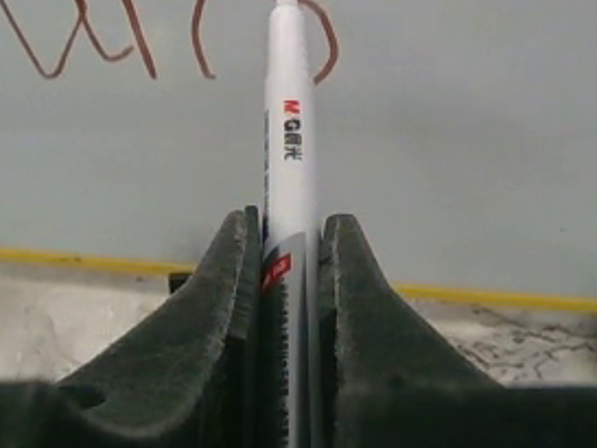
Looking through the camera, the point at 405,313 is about 101 mm away.
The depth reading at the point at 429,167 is 246 mm.
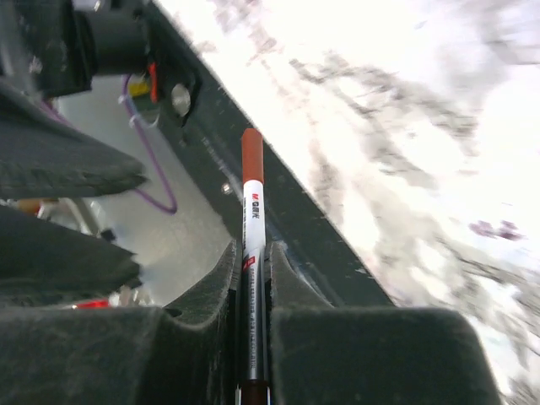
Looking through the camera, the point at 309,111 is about 233 mm away.
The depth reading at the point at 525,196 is 157 mm.
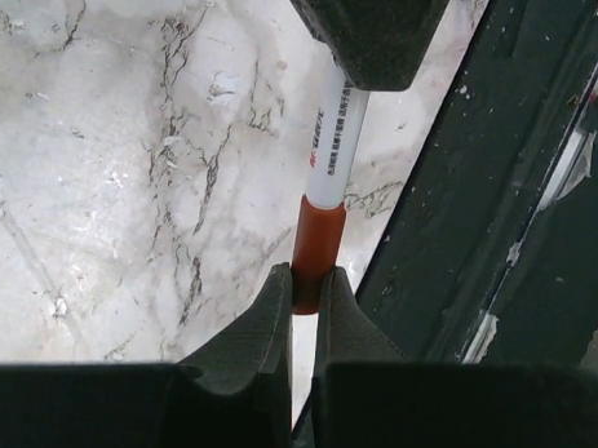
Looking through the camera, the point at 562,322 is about 244 mm away.
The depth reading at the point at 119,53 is 199 mm.
